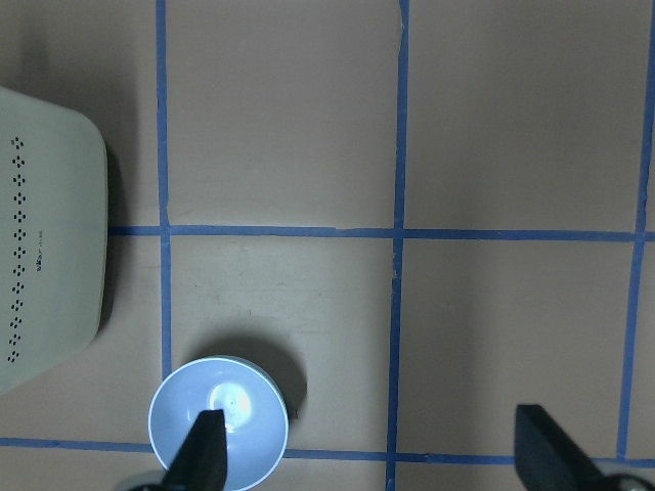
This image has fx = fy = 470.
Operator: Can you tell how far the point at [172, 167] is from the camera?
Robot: Around 482 mm.
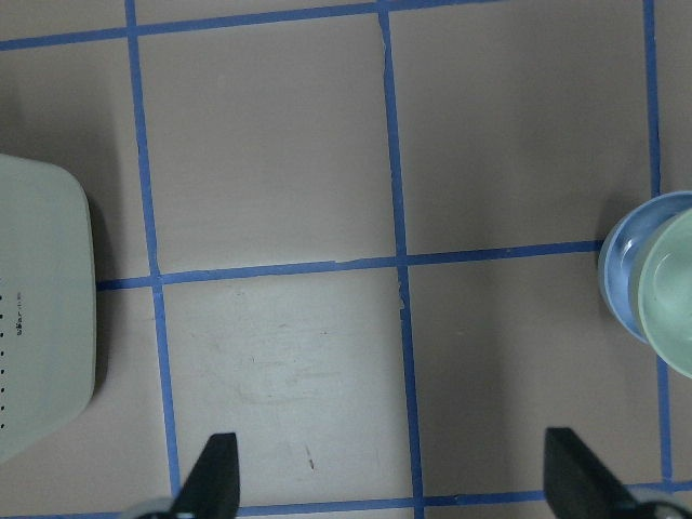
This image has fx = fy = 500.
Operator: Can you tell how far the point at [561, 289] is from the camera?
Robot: Around 474 mm.
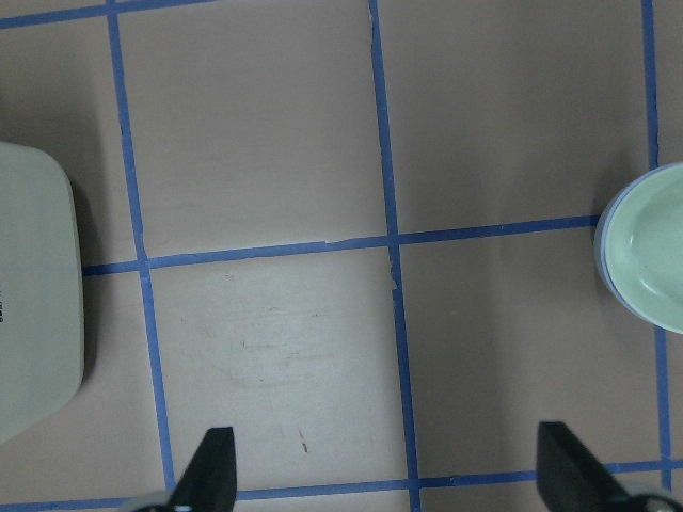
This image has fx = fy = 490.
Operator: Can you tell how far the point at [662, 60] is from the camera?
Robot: Around 438 mm.
